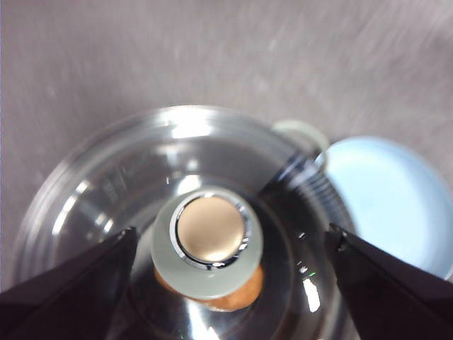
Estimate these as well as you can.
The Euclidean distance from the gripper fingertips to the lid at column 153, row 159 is 0.152 m.
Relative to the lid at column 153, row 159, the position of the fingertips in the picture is lower.
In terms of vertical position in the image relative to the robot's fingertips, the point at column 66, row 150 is further up.
